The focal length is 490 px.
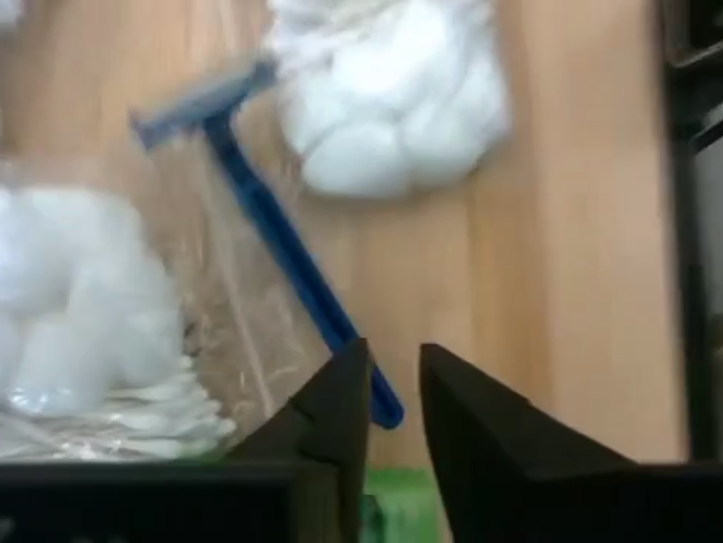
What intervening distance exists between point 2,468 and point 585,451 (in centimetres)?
6.2

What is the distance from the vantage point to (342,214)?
163mm

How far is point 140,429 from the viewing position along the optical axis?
0.12m

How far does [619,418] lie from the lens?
19.4cm

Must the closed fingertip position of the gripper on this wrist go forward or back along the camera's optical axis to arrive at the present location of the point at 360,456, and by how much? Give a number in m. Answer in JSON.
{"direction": "back", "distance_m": 0.030}

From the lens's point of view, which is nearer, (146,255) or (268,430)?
(268,430)

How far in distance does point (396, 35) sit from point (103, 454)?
0.14 metres

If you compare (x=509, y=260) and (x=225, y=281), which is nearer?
(x=225, y=281)

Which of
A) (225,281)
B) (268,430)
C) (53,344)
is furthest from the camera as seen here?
(225,281)

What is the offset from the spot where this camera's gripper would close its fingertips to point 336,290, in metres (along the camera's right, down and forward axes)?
(-0.016, -0.014, 0.051)

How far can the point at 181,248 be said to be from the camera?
0.15 metres

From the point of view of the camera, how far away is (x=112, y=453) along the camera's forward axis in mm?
118

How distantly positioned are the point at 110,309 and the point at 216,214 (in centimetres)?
4.5

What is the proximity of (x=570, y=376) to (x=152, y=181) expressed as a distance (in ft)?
0.54

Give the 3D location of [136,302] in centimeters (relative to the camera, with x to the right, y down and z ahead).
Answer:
(-5.7, 0.8, 12.2)

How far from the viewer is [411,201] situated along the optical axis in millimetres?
172

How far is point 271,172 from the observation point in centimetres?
15.7

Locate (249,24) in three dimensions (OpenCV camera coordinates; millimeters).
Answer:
(-37, -80, 158)

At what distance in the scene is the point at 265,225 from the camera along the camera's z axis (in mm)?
153

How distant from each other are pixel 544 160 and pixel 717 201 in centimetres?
9.4

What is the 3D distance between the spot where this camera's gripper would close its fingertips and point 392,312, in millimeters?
57

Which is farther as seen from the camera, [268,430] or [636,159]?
[636,159]

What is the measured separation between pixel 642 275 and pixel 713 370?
5.5 centimetres

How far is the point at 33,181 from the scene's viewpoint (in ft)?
0.44

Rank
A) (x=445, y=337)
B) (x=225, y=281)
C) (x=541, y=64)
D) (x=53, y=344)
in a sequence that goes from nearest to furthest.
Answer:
(x=53, y=344)
(x=225, y=281)
(x=445, y=337)
(x=541, y=64)

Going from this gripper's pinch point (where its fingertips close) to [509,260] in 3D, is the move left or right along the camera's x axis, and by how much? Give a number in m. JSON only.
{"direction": "right", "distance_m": 0.048}

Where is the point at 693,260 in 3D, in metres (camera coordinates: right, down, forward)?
(0.144, -0.005, 0.214)
